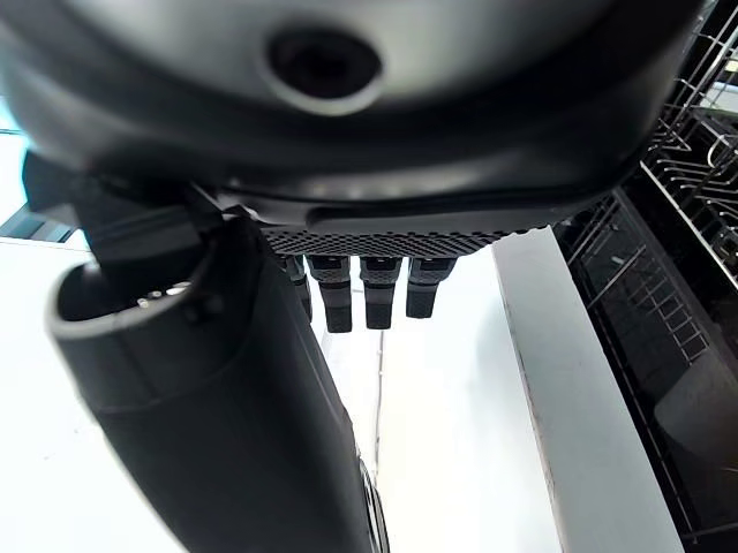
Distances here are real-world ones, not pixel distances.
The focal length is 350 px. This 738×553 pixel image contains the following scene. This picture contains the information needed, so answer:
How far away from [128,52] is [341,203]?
0.034 metres

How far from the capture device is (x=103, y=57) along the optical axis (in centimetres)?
4.1

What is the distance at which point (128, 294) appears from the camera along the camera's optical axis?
0.176ft

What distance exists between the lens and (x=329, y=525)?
0.069 meters

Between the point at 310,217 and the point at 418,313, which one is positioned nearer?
the point at 310,217

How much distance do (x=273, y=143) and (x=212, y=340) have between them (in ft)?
0.097

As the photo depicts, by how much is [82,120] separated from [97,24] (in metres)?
0.013

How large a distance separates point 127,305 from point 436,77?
0.183ft

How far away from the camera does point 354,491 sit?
7.8cm

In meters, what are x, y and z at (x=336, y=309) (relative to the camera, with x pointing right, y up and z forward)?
(-0.016, -0.010, 0.171)

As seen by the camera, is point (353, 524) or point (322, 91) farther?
point (353, 524)

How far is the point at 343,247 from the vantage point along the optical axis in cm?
9.0

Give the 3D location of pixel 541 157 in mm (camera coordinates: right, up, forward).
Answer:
(27, 21, 55)

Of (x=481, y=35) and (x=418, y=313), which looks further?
(x=418, y=313)

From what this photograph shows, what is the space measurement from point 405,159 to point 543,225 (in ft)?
0.112

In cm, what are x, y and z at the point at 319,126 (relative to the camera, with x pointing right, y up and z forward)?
(-0.7, 2.3, 4.9)

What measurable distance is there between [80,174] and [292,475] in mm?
58

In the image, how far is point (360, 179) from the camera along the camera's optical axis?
5.6 cm

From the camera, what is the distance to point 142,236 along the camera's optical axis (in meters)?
0.050

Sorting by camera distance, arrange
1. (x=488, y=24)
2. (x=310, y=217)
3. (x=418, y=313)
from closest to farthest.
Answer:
(x=488, y=24) < (x=310, y=217) < (x=418, y=313)

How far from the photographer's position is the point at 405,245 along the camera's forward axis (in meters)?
0.092

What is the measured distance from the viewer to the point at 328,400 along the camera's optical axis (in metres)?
0.071

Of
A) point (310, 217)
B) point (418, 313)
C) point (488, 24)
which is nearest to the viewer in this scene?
point (488, 24)
